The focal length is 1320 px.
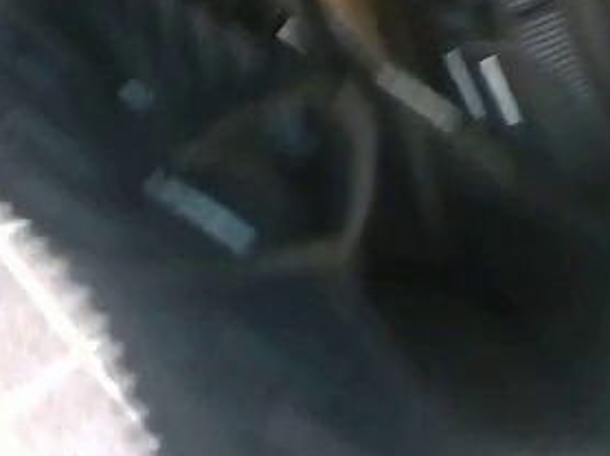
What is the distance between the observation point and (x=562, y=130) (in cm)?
46.3

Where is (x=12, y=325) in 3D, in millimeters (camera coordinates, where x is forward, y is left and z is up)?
(450, 96, -32)

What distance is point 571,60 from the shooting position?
462mm

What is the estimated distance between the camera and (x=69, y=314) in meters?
0.456

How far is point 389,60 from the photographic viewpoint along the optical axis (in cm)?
49.0

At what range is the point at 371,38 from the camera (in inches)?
19.43

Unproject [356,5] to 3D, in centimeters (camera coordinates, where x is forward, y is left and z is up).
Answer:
(49.4, -1.9, 8.4)

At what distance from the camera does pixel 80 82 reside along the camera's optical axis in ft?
0.672

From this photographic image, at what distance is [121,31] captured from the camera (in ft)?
0.674

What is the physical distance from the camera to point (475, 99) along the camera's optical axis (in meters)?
0.464

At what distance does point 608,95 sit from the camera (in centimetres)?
46.9
